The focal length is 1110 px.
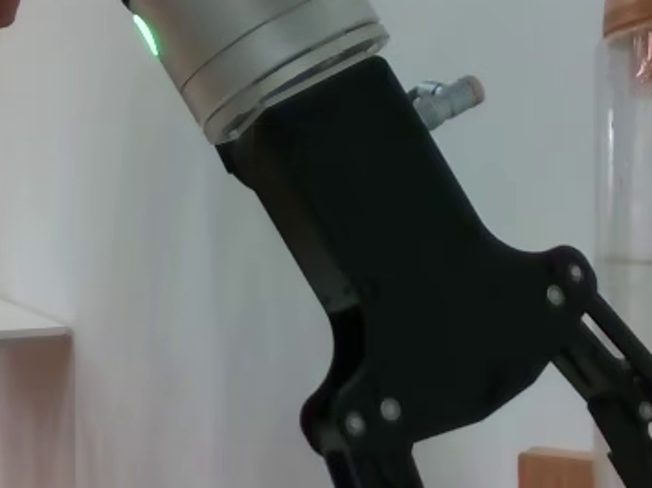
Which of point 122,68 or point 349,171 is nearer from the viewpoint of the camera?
point 349,171

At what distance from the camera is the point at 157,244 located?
161.4 cm

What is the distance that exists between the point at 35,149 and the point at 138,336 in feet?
2.295

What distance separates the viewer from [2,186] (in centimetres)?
253.8

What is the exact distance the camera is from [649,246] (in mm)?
390

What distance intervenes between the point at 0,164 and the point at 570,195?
1.970 metres

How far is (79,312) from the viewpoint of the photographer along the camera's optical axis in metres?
1.997

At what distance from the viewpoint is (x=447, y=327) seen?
0.290 metres

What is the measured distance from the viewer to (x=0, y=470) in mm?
2712

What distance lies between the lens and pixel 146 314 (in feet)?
5.473

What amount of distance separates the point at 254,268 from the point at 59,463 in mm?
1041

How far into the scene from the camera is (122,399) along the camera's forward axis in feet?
5.874

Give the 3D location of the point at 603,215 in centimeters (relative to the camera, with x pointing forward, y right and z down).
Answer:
(41.7, 10.4, -1.1)

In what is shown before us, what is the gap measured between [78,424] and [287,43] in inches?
73.19

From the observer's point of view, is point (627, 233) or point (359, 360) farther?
point (627, 233)

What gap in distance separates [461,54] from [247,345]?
0.543 metres

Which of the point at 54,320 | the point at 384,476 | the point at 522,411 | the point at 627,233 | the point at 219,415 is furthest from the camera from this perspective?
the point at 54,320

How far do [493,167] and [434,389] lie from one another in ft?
2.024

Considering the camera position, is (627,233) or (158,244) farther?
(158,244)

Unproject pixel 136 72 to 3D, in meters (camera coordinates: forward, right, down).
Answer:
(1.677, -0.286, -0.260)

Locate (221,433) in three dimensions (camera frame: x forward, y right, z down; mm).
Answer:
(1419, -133, 241)

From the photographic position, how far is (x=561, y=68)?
2.672 feet

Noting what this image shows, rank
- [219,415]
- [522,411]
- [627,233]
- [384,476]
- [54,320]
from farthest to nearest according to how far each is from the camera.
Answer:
1. [54,320]
2. [219,415]
3. [522,411]
4. [627,233]
5. [384,476]
